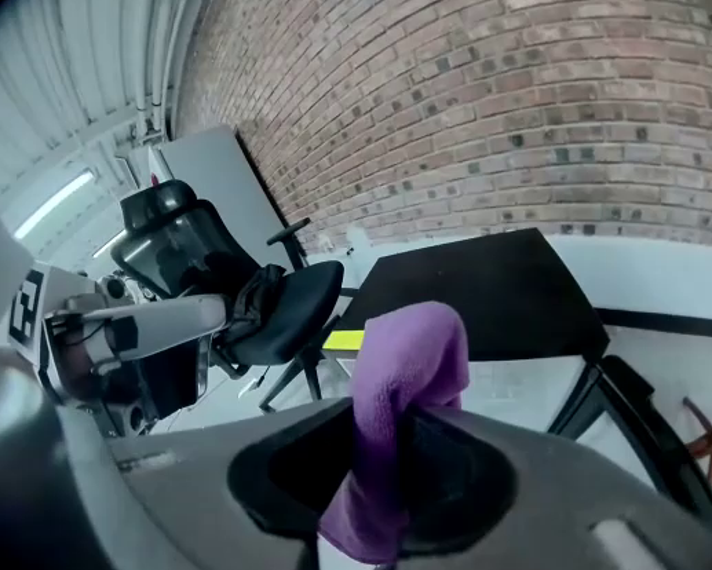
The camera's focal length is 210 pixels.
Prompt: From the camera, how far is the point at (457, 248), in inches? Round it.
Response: 17in

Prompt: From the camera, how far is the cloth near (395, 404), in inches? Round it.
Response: 3in

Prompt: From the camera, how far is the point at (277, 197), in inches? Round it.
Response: 55in

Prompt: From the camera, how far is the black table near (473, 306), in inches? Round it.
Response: 11in

